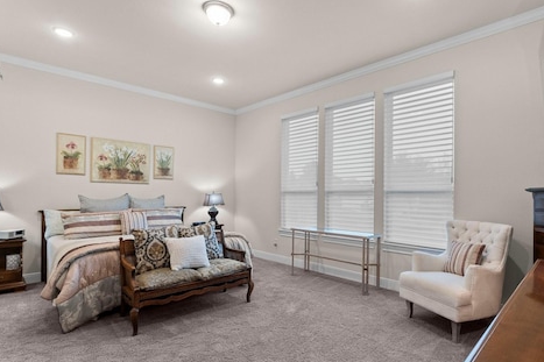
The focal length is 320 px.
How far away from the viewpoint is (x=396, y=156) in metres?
3.96

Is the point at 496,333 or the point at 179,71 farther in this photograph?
the point at 179,71

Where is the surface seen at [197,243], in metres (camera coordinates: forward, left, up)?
(3.38, 0.74, -0.65)

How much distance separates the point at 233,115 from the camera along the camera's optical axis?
666 centimetres

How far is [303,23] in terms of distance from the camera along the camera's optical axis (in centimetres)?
332

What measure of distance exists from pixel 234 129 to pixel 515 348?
619 centimetres

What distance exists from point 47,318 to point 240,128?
4.30 metres

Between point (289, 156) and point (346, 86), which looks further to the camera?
point (289, 156)

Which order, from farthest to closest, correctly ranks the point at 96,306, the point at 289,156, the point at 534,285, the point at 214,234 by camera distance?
the point at 289,156 > the point at 214,234 > the point at 96,306 > the point at 534,285

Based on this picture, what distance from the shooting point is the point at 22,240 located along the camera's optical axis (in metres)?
4.26

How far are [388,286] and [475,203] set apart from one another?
1.48 m

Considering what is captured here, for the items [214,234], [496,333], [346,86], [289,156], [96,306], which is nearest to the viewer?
[496,333]

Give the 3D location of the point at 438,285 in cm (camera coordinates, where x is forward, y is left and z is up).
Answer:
(257, -140, -88)

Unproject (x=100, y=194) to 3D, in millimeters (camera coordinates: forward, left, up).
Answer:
(5178, 2552, -220)

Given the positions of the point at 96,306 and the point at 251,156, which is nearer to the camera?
the point at 96,306

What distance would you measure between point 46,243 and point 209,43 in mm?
3369

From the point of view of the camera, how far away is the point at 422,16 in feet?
10.1

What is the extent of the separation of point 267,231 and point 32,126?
370 cm

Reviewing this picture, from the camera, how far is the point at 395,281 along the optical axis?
3.88 m

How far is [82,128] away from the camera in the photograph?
16.6 feet

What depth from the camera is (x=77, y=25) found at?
3576 millimetres

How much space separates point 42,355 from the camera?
253cm

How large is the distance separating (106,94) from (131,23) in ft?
6.85
